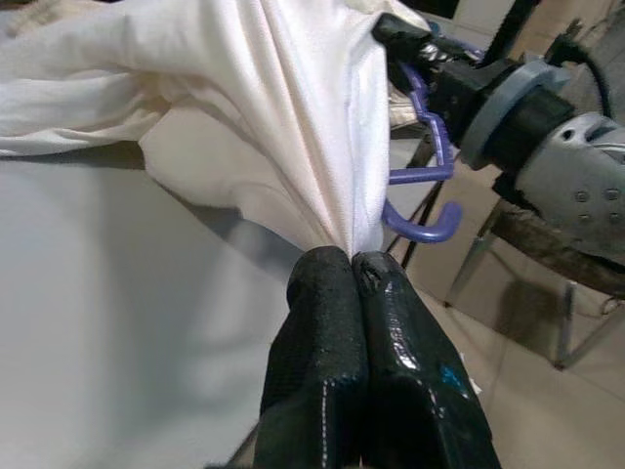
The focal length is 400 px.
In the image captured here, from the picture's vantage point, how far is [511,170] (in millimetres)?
217

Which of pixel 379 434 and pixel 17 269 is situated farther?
pixel 17 269

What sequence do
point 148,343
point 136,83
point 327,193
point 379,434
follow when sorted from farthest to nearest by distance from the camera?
point 136,83 > point 148,343 > point 327,193 > point 379,434

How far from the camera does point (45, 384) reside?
7.03 inches

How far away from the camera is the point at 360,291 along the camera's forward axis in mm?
76

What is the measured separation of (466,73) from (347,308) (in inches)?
7.53

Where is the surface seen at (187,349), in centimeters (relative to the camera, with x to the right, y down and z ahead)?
(-7.2, 6.3, 22.2)

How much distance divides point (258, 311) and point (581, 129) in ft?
0.664

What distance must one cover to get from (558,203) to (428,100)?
0.089m

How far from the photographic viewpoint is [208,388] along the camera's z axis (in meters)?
0.209

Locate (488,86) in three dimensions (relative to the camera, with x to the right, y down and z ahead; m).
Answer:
(0.091, -0.079, 0.207)

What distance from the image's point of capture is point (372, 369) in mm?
61

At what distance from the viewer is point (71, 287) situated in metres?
0.218

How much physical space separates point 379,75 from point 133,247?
0.612 ft

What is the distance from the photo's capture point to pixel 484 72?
0.698 ft

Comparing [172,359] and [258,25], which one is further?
[172,359]

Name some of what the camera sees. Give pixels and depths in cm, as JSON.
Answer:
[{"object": "white fabric", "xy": [273, 107], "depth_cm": 13.4}]

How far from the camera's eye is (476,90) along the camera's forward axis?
0.671 ft
